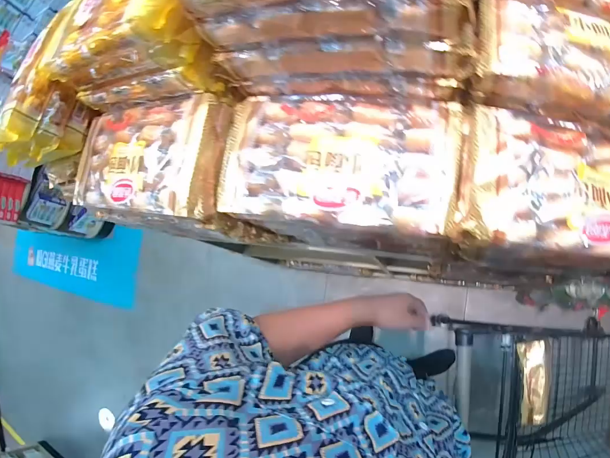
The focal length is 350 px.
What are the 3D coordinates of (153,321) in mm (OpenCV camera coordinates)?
(-804, 454, 1676)

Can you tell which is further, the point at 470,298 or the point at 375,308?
the point at 470,298

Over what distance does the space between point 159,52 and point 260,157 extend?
218 millimetres

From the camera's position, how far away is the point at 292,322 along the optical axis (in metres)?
0.464

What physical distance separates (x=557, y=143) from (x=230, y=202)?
1.554 feet

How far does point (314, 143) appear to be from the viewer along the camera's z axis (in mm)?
476

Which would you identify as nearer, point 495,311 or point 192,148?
point 192,148

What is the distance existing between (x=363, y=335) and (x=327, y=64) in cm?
118.6

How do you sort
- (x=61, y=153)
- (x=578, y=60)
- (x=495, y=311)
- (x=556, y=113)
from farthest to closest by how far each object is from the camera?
(x=495, y=311)
(x=61, y=153)
(x=556, y=113)
(x=578, y=60)

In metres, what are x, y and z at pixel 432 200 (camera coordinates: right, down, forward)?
(0.159, -0.037, 0.425)

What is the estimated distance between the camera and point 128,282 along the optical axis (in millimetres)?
1824

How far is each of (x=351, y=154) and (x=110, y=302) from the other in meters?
1.926

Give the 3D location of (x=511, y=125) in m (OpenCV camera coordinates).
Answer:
(0.268, -0.145, 0.399)

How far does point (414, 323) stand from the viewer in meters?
0.544

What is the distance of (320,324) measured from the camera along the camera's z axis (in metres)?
0.484

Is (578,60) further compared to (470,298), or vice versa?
(470,298)

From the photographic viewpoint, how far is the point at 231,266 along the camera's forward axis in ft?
5.091

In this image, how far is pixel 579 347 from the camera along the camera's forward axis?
0.813 meters

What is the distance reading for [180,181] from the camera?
489 mm

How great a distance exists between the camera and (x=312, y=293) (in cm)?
150.3

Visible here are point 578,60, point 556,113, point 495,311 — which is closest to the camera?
point 578,60

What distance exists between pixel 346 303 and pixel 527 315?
3.675ft

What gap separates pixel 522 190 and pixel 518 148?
0.187 feet
